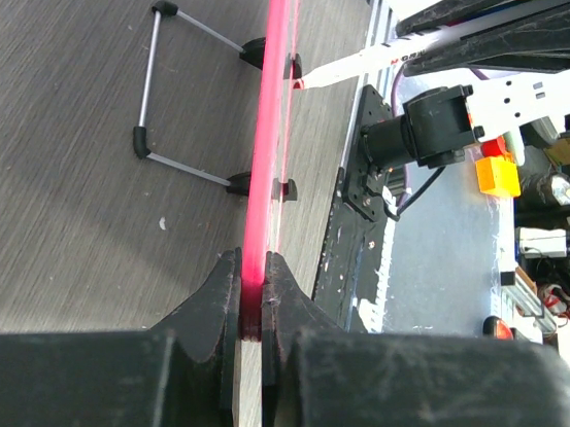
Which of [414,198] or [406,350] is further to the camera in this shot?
[414,198]

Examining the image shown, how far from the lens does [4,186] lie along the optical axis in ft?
0.904

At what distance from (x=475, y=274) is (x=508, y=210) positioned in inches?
11.46

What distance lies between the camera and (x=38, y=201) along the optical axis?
290 mm

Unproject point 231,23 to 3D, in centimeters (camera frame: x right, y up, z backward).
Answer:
(-5.7, 20.2, -46.5)

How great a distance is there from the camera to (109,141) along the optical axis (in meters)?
0.336

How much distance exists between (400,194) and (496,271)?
36.9 centimetres

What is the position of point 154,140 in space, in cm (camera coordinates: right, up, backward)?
(-11.0, 6.2, -36.7)

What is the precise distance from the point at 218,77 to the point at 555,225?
3.719m

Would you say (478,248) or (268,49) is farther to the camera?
(478,248)

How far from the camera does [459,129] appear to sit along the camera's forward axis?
0.496m

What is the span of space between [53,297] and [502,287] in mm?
835

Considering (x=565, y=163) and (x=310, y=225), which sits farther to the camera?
(x=565, y=163)

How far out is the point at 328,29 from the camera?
23.91 inches

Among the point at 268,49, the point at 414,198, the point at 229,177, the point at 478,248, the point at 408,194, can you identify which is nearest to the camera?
the point at 268,49

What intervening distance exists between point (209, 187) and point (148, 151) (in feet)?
0.224

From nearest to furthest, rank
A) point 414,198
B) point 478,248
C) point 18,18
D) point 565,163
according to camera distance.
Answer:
point 18,18, point 414,198, point 478,248, point 565,163

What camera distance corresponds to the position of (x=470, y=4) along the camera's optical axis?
17.4 centimetres

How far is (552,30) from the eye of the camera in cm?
16.4

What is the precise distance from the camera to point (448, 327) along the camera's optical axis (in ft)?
2.289

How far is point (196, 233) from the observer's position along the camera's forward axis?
382 millimetres

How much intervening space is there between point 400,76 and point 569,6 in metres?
0.587

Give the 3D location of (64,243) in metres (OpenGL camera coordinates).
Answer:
(-0.152, -0.021, -0.297)
